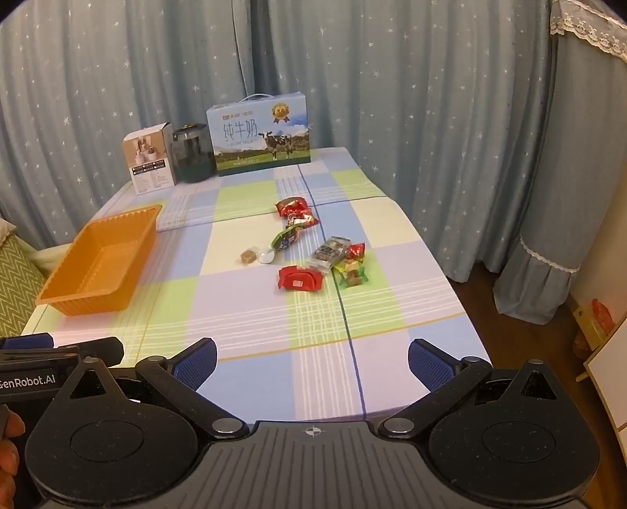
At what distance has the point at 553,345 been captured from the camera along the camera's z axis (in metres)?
1.092

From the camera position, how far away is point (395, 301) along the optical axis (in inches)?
15.55

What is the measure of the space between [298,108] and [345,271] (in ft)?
1.739

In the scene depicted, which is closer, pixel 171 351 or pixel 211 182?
pixel 171 351

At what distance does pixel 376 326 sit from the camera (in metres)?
0.366

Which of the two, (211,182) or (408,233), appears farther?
(211,182)

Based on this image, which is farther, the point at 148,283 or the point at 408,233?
the point at 408,233

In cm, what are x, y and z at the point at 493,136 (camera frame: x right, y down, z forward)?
(73.4, -54.9, 93.8)

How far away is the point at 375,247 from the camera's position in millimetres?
494

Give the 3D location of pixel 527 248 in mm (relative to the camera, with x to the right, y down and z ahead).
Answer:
(978, -102, 1074)

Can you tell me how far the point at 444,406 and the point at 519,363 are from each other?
140.9cm

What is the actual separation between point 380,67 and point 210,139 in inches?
24.21

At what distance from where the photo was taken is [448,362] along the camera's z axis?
92mm

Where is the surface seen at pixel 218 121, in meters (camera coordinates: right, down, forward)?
(-0.258, -0.406, 0.695)

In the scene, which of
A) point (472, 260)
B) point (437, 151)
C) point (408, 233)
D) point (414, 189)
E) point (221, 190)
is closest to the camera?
point (408, 233)

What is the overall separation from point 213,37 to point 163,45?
0.651 feet

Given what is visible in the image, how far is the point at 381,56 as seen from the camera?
0.778m

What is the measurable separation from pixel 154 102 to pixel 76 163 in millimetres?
426

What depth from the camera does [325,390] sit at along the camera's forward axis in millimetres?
305

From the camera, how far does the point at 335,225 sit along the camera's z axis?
0.552 metres

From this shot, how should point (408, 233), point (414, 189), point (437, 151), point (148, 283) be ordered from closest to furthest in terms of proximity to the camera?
point (148, 283)
point (408, 233)
point (437, 151)
point (414, 189)

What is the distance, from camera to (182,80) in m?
0.799

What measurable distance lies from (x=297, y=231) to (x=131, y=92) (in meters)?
0.844
